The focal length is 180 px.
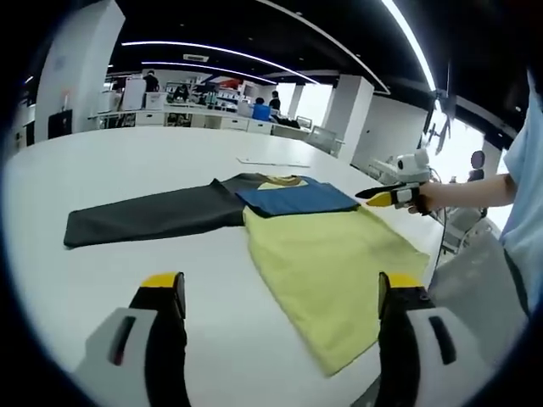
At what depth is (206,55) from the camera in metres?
4.048

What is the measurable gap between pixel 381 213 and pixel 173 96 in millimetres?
5838

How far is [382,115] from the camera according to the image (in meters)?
4.186

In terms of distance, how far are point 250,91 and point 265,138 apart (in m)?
4.692

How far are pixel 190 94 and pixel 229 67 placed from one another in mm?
1819

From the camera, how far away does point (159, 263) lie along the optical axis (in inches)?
6.45

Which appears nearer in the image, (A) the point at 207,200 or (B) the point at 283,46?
(A) the point at 207,200

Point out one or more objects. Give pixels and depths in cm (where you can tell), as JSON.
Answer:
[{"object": "yellow shirt", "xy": [339, 259], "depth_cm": 25.6}, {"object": "grey chair", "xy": [475, 280]}, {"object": "dark grey sleeve", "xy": [153, 215], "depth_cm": 22.3}, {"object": "white table", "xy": [127, 161]}]

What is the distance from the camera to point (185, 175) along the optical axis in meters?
0.366

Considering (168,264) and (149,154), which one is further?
(149,154)

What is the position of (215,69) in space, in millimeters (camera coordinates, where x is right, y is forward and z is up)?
(-2379, 4993, 4736)

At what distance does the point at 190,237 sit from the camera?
0.217 metres

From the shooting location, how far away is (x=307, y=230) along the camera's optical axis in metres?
0.305

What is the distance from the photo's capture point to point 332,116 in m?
4.242

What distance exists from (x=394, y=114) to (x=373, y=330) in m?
5.502

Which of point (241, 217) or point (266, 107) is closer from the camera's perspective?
point (241, 217)

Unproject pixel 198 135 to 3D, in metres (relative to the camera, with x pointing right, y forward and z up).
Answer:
(-0.384, 0.750, 0.302)

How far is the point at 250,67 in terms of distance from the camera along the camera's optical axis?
17.207 ft
